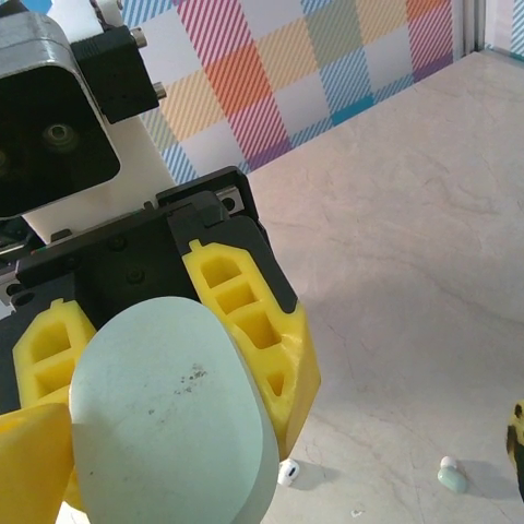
The tiny stemmed plastic earbuds are the target. How far do I shift sideways and vertically to align? Answer in a sentence. Answer: Correction is 12.9 cm to the right and 22.4 cm down.
How far should I advance the hand so its fingertips are level with the tiny stemmed plastic earbuds? Tell me briefly. Answer: 16.1 cm forward.
